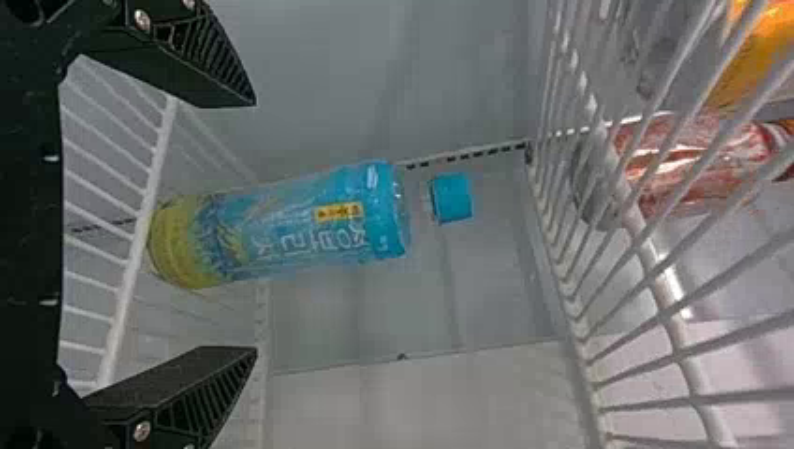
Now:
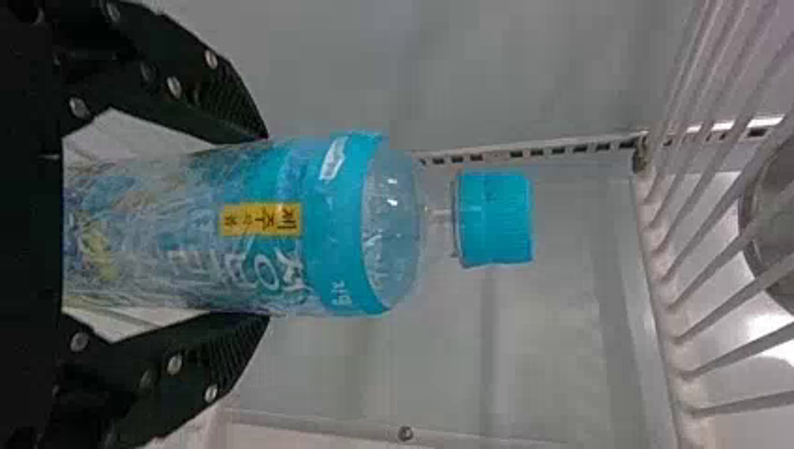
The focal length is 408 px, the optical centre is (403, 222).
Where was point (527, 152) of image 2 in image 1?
[458, 157]
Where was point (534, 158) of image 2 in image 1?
[463, 160]
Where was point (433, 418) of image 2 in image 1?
[420, 342]
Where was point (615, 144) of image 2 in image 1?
[513, 147]
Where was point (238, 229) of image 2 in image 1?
[326, 218]
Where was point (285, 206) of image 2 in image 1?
[353, 203]
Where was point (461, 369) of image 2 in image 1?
[434, 308]
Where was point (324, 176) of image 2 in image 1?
[371, 186]
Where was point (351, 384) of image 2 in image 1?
[358, 333]
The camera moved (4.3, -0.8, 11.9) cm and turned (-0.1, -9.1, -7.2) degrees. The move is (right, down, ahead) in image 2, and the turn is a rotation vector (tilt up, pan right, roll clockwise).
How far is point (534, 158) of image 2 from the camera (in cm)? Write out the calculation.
Same point in image 1: (463, 160)
Lens distortion: small
Corrected for the turn = (463, 160) rotated by (0.1, 9.1, 7.2) degrees = (539, 169)
Parallax in y = 169 - 158 = 11 px
Pixels from centre = 169 - 222 = -53 px
Depth = (focal length · move down - pixels from centre · move ahead) / parallax = (408 · (-0.8) - (-53) · 11.9) / 11 = (-326.4 - (-630.7)) / 11 = 304.3 / 11 = 27.7 cm
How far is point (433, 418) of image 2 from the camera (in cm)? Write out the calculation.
Same point in image 1: (420, 342)
Lens distortion: small
Corrected for the turn = (420, 342) rotated by (0.1, 9.1, 7.2) degrees = (470, 349)
Parallax in y = 349 - 418 = -69 px
Pixels from centre = 349 - 222 = 127 px
Depth = (focal length · move down - pixels from centre · move ahead) / parallax = (408 · (-0.8) - 127 · 11.9) / (-69) = (-326.4 - 1511.3) / (-69) = -1837.7 / (-69) = 26.6 cm
